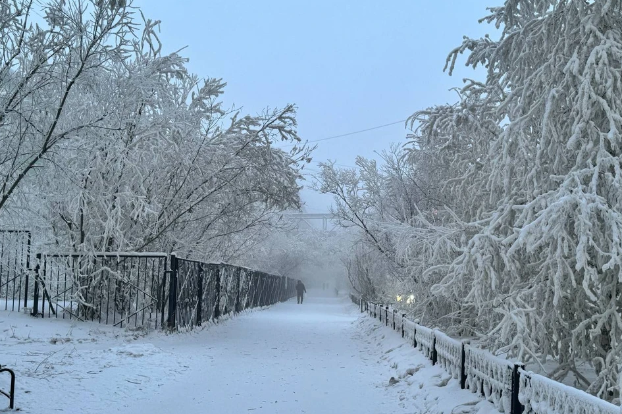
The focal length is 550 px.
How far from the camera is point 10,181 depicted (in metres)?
5.96

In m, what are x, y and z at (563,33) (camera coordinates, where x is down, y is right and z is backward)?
(-2.07, 3.02, -6.60)

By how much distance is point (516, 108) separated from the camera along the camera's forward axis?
6.74m

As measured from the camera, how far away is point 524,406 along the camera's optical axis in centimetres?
486

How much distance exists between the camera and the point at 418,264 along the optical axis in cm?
1178

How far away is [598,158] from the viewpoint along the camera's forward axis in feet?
18.4

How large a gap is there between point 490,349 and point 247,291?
57.5ft

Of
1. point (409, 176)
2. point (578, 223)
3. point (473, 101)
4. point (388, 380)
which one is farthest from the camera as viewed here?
point (409, 176)

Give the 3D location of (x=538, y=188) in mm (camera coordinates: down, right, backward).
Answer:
(-215, 2663, -6459)

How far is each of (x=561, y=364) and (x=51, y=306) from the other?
9678 mm

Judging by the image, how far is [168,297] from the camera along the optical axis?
40.5 feet

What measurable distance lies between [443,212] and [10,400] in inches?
332

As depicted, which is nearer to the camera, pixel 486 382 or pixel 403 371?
pixel 486 382

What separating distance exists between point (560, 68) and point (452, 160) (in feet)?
16.9

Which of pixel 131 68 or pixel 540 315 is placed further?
pixel 131 68

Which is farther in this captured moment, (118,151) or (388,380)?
(118,151)

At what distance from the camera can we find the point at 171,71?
13771 mm

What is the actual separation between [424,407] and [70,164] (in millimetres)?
7144

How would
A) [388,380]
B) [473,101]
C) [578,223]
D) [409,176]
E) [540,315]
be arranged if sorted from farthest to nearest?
[409,176]
[473,101]
[388,380]
[540,315]
[578,223]

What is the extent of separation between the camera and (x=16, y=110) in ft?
17.6

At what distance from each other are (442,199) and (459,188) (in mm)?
3346

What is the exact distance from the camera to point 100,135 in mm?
7041

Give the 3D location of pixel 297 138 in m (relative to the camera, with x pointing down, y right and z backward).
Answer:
(-1.81, -0.37, -14.64)
